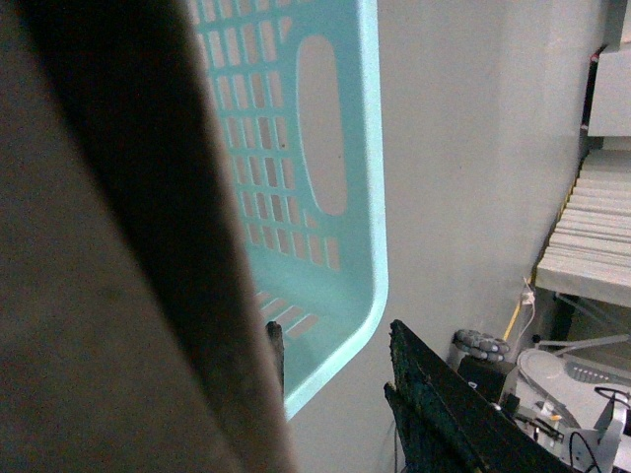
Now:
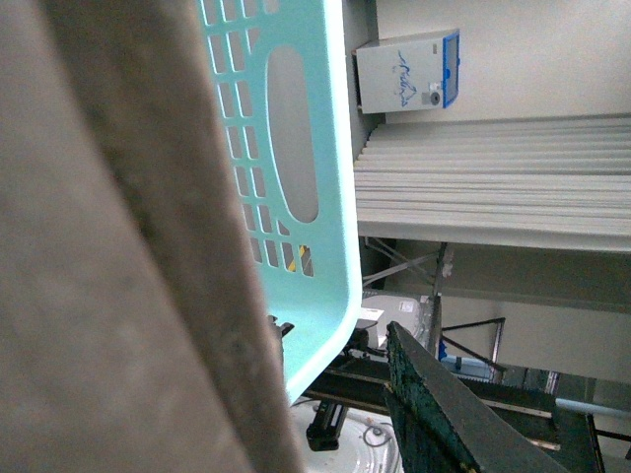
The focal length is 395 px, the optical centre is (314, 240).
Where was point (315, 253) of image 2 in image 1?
moved
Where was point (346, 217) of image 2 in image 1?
moved
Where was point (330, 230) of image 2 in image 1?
moved
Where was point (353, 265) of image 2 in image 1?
moved
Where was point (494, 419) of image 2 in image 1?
on the gripper
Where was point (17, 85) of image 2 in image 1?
out of view
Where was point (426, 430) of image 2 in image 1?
on the gripper
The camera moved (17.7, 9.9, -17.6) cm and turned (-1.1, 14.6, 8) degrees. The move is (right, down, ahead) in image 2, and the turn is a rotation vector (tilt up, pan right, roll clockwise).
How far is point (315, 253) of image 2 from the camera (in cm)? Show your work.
Same point in image 1: it moved, so can't triangulate
Estimated depth: about 27.0 cm
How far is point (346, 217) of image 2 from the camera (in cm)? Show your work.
Same point in image 1: it moved, so can't triangulate
Estimated depth: about 24.8 cm
